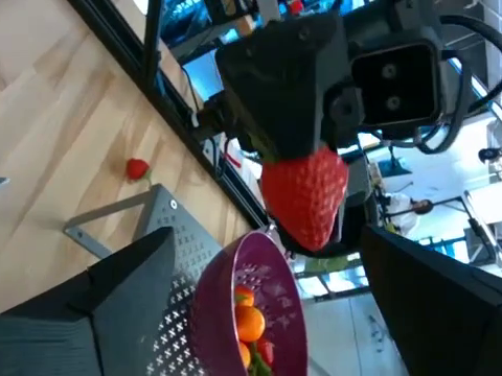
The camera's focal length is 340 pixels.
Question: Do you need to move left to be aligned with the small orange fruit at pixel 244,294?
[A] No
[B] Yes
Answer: [B] Yes

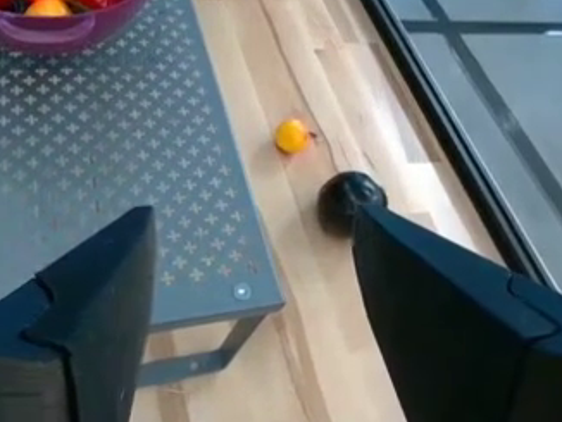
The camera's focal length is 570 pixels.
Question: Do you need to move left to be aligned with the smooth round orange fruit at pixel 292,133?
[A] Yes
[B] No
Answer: [B] No

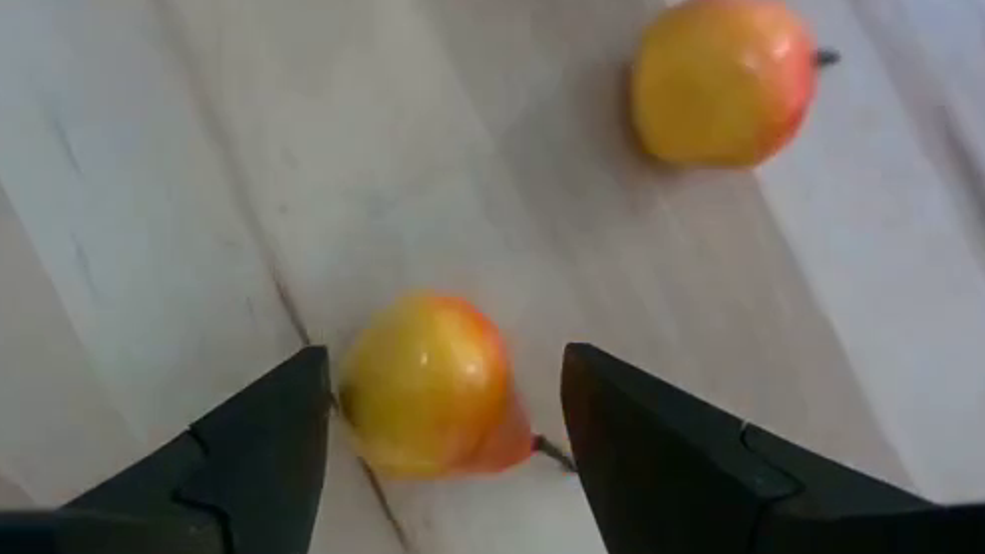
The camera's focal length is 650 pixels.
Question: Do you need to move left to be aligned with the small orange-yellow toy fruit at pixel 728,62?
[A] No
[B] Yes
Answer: [A] No

